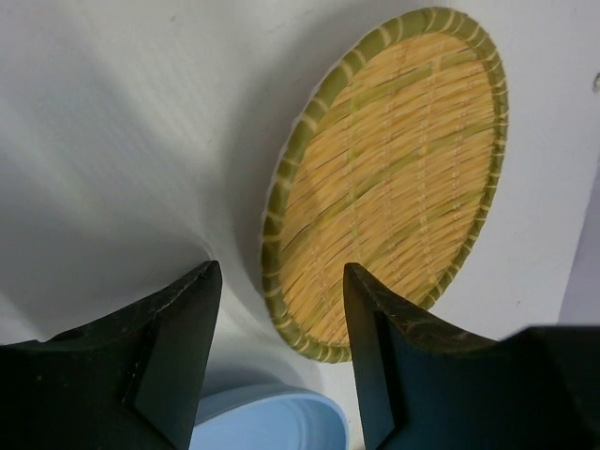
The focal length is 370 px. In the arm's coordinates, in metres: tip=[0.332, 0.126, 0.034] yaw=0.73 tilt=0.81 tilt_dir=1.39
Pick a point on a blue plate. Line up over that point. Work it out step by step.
Blue plate: pixel (263, 416)
Where the gripper would land: (279, 269)
Error right in the picture ≈ -0.002 m
Error up in the picture ≈ -0.101 m
Picture right, in the arm's axes = (cos(yaw), sin(yaw)) = (cos(0.73), sin(0.73)) = (0.745, 0.667)
Picture up, in the arm's axes = (-sin(yaw), cos(yaw)) = (-0.667, 0.745)
Move = error right × picture right + error up × picture up = -0.002 × (0.745, 0.667) + (-0.101) × (-0.667, 0.745) = (0.066, -0.077) m
New position = tip + move = (0.332, 0.126) + (0.066, -0.077) = (0.398, 0.049) m
Length of the move = √(0.066² + (-0.077)²) = 0.101 m
Lined up already (within 0.02 m)? 0.101 ≥ 0.02, so no
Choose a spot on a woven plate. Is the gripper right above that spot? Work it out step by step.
Woven plate: pixel (388, 171)
Where the gripper would land: (279, 269)
Error right in the picture ≈ 0.075 m
Error up in the picture ≈ 0.025 m
Picture right, in the arm's axes = (cos(yaw), sin(yaw)) = (cos(0.73), sin(0.73)) = (0.745, 0.667)
Picture up, in the arm's axes = (-sin(yaw), cos(yaw)) = (-0.667, 0.745)
Move = error right × picture right + error up × picture up = 0.075 × (0.745, 0.667) + 0.025 × (-0.667, 0.745) = (0.039, 0.069) m
New position = tip + move = (0.332, 0.126) + (0.039, 0.069) = (0.371, 0.195) m
Length of the move = √(0.039² + 0.069²) = 0.079 m
Lined up (within 0.02 m)? 0.079 ≥ 0.02, so no
